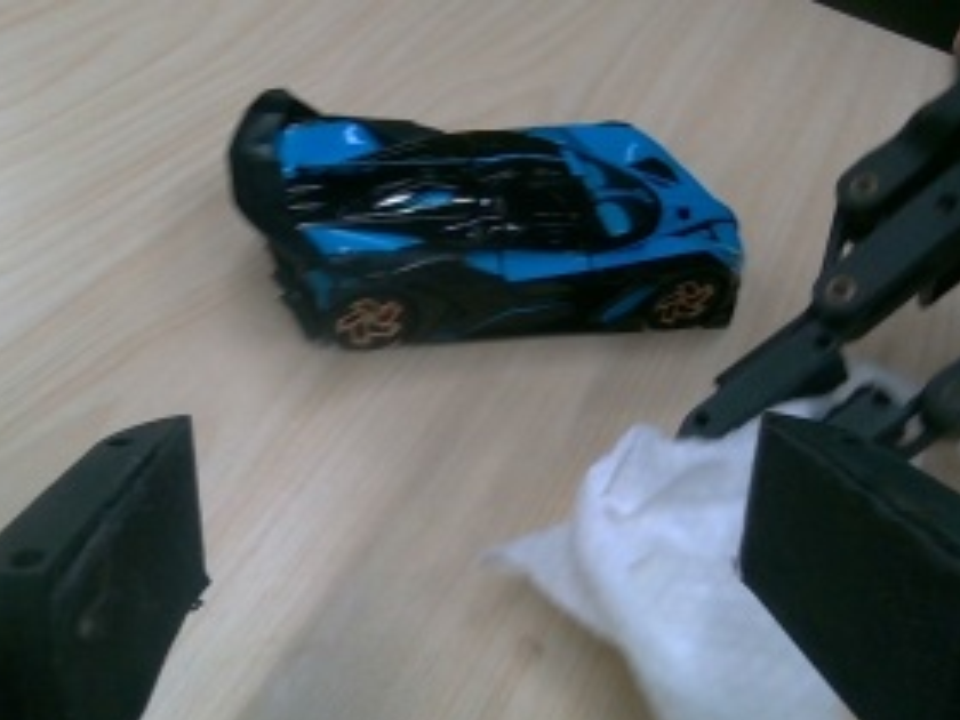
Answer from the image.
For the car, the width is 5.7 centimeters.
The distance from the camera to the car is 18.6 centimeters.
